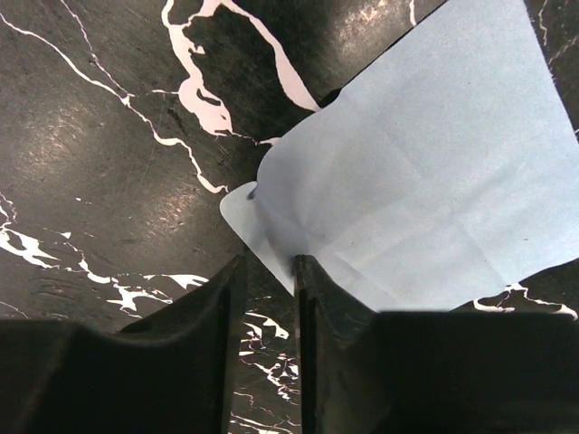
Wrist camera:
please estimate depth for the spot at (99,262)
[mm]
157

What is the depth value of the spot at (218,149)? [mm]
121

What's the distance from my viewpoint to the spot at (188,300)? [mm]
93

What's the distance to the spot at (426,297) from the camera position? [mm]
181

